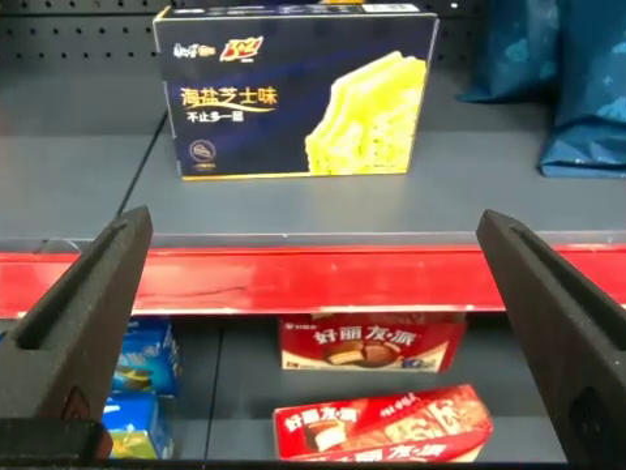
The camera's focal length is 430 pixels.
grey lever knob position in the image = Grey lever knob not found
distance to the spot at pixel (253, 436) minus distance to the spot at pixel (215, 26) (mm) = 298
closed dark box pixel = (292, 90)
